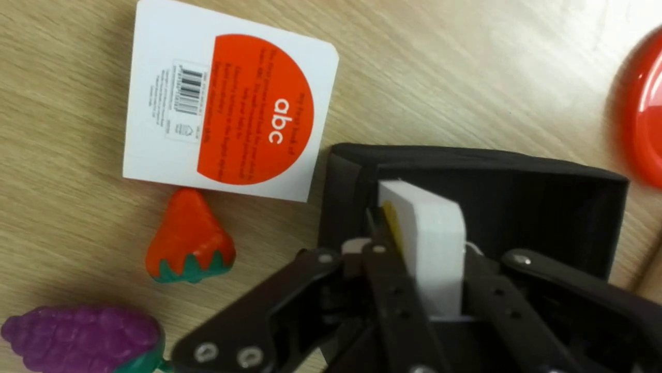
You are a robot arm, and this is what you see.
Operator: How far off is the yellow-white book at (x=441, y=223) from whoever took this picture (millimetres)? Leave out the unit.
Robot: 112
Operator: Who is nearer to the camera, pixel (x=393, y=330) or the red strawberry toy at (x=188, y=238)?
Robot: pixel (x=393, y=330)
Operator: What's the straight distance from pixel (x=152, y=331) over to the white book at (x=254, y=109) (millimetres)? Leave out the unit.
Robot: 132
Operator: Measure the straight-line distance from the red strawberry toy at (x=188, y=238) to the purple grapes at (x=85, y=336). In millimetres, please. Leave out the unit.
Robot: 73
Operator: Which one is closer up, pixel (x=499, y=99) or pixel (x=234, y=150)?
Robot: pixel (x=234, y=150)
